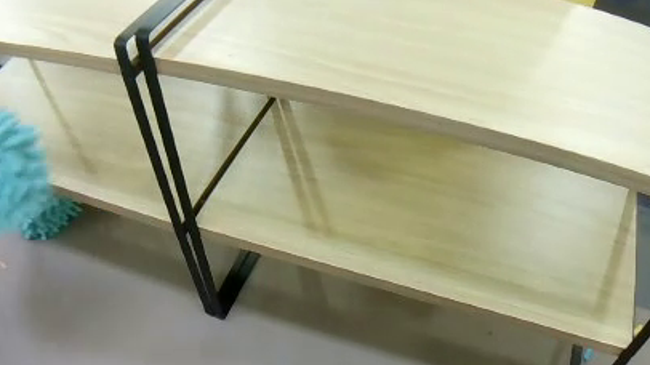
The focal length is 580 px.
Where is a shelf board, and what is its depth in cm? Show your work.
Position in the image: (429, 216)
Opposite edges: (234, 162), (635, 274)
Size in pixels = sqrt((635 - 234)^2 + (274 - 162)^2) = 416 px
Real size ≈ 39.5 cm
Distance = focal length * real size / size in pixels = 580 * 39.5 / 416 = 55.1 cm
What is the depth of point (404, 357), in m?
0.613
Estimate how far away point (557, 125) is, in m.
0.331
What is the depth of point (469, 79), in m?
0.354
